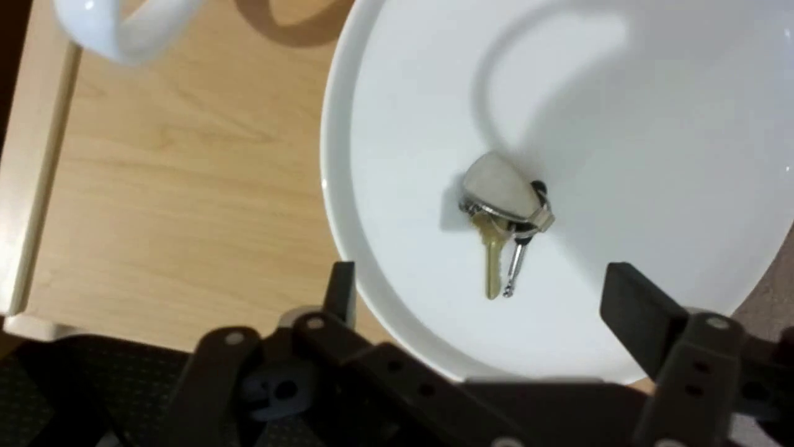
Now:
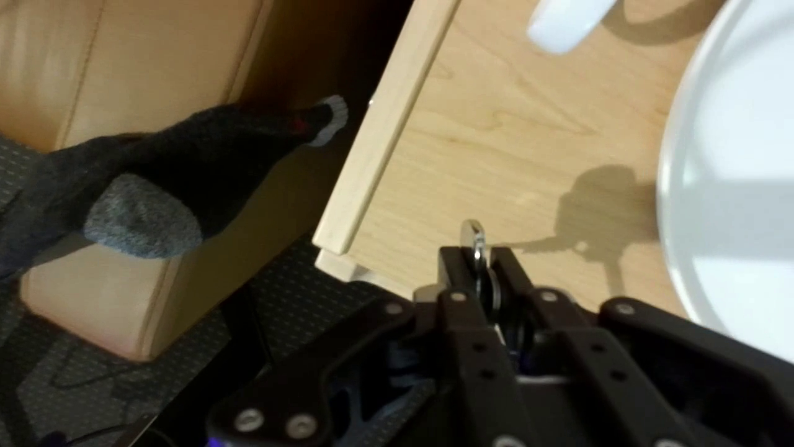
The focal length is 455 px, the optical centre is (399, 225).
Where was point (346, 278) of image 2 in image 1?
[48, 337]
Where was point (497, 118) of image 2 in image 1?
[166, 135]
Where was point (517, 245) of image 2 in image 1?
[225, 266]
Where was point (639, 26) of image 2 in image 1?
[290, 28]
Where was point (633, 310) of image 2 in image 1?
on the gripper
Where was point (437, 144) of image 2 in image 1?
[104, 171]
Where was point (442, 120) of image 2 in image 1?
[103, 144]
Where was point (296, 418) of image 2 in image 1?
on the gripper
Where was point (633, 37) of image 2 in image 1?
[288, 40]
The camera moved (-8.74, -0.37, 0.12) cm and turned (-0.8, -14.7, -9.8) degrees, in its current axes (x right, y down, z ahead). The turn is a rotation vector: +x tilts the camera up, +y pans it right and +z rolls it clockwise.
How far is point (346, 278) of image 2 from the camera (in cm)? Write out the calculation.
Match in image 1: (48, 337)
Lens distortion: small
Without the rotation = (48, 337) rotated by (0.8, 14.7, 9.8) degrees = (196, 271)
Disparity in x = 196 - 346 = -150 px
Pixels from centre = 196 - 399 = -203 px
Depth = (focal length · move right - pixels from centre · move ahead) / disparity = (455 · (-8.74) - (-203) · 0.12) / (-150) = (-3976.7 - (-24.36)) / (-150) = -3952.34 / (-150) = 26.3 cm
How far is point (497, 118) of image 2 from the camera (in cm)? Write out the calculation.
Match in image 1: (166, 135)
Lens distortion: small
Without the rotation = (166, 135) rotated by (0.8, 14.7, 9.8) degrees = (315, 111)
Disparity in x = 315 - 497 = -182 px
Pixels from centre = 315 - 399 = -84 px
Depth = (focal length · move right - pixels from centre · move ahead) / disparity = (455 · (-8.74) - (-84) · 0.12) / (-182) = (-3976.7 - (-10.08)) / (-182) = -3966.62 / (-182) = 21.8 cm
